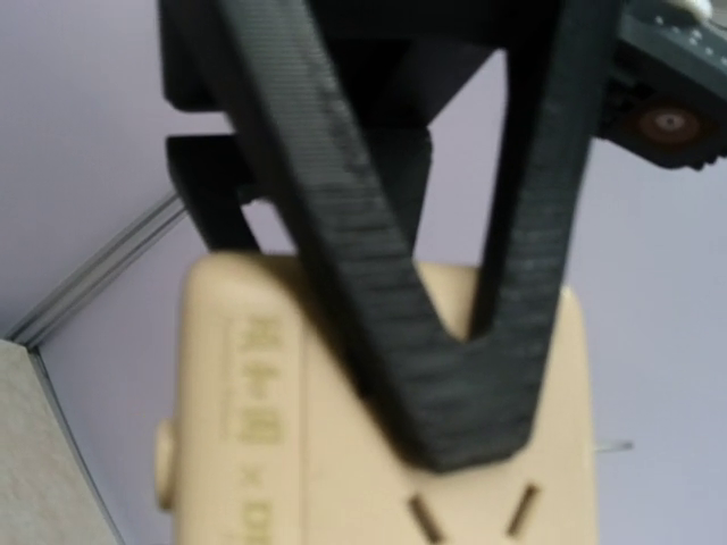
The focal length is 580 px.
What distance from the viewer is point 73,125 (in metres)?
0.587

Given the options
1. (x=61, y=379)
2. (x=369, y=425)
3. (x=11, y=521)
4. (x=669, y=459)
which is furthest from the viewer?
(x=61, y=379)

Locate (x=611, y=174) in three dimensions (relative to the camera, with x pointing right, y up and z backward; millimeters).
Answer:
(308, 120, -665)

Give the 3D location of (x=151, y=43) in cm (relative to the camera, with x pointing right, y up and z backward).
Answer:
(-22.1, 24.5, -57.6)

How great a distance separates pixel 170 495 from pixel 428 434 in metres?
0.032

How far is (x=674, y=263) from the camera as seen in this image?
0.614 metres

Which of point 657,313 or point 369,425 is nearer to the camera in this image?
point 369,425

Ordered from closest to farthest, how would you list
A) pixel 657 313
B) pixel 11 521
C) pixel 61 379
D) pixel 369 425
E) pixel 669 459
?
pixel 369 425 → pixel 11 521 → pixel 669 459 → pixel 657 313 → pixel 61 379

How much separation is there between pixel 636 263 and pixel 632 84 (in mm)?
559

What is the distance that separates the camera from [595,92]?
0.238ft

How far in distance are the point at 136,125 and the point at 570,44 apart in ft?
2.165

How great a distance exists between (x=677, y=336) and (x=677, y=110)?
0.546 m

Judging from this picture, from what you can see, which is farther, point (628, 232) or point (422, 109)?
point (628, 232)

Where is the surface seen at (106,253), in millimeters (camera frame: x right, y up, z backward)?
(-347, 26, -762)

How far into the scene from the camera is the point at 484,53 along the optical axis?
11.4cm

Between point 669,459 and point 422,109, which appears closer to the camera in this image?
point 422,109

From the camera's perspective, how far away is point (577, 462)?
0.074 meters

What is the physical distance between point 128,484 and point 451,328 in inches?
28.25

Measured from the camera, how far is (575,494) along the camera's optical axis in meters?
0.073

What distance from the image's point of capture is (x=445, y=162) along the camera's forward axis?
28.34 inches

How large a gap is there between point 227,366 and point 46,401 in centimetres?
74.5

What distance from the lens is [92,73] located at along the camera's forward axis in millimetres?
554

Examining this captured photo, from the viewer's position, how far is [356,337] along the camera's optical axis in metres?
0.064
